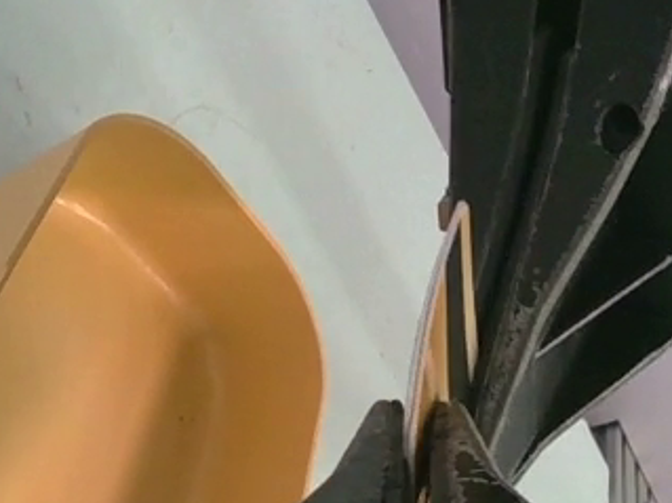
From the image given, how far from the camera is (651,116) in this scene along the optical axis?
168mm

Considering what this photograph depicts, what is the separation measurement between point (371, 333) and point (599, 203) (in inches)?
9.58

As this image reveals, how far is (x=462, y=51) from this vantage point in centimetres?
18.5

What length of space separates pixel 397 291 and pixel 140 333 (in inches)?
7.73

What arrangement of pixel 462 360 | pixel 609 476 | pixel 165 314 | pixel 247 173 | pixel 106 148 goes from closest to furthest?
pixel 462 360 < pixel 106 148 < pixel 165 314 < pixel 247 173 < pixel 609 476

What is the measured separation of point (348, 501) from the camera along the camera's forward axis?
0.319 feet

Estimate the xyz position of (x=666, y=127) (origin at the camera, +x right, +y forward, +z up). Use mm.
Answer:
(69, 185, 26)

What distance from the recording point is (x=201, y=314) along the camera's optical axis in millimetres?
289

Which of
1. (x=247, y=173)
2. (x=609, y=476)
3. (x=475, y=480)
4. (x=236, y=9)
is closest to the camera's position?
(x=475, y=480)

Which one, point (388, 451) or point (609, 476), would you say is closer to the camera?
point (388, 451)

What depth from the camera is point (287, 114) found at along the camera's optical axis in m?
0.415

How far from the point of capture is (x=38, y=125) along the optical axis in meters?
0.272

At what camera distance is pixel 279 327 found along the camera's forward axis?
28.1 cm

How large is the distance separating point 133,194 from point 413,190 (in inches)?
10.84

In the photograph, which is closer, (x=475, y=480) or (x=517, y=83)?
(x=475, y=480)

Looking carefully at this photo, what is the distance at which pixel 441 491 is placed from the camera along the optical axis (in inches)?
3.92

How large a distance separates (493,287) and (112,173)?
0.126 metres

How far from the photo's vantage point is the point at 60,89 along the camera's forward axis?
28.5 centimetres

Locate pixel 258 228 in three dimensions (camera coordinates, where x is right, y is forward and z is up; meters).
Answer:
(-0.022, 0.272, 0.006)

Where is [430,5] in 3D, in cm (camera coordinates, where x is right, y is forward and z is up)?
(6.7, 63.0, 16.9)

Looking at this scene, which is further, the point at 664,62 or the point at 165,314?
the point at 165,314

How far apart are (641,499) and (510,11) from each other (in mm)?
642

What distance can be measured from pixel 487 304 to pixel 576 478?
1.508ft
